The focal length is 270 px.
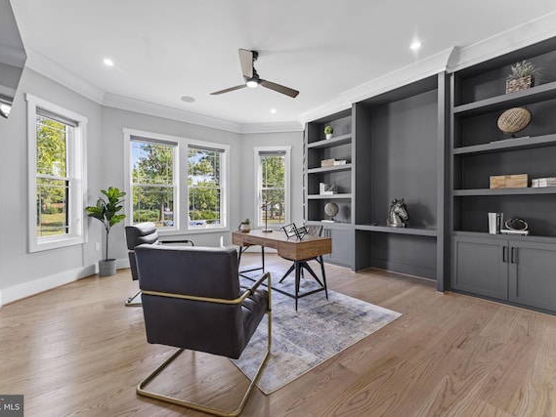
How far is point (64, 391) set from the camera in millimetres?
1594

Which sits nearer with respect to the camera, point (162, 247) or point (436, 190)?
point (162, 247)

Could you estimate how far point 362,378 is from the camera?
1.78 metres

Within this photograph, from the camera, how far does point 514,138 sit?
3.12 meters

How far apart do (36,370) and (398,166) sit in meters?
4.74

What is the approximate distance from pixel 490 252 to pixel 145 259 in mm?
3577

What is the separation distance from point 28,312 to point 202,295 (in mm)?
2613

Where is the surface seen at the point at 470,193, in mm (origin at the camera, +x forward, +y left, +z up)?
(3267, -2275, 175)

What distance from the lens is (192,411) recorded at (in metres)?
1.48

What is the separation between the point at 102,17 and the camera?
98.1 inches

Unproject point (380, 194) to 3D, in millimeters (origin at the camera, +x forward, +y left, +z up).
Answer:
(4597, -1722, 232)

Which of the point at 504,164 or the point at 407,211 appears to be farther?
the point at 407,211

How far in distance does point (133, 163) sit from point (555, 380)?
561cm

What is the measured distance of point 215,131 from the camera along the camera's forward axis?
18.8 ft

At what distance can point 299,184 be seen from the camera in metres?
5.97

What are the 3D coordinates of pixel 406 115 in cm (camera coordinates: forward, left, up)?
(424, -199, 144)

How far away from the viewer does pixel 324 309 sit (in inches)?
115

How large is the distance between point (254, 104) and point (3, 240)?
398 centimetres

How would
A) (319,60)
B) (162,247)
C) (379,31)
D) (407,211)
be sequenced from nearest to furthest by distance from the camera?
(162,247) → (379,31) → (319,60) → (407,211)

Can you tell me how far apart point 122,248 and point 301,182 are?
3.71 metres

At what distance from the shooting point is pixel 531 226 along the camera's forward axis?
3.14 metres

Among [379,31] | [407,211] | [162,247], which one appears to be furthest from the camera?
[407,211]

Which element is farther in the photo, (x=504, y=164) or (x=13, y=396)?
(x=504, y=164)
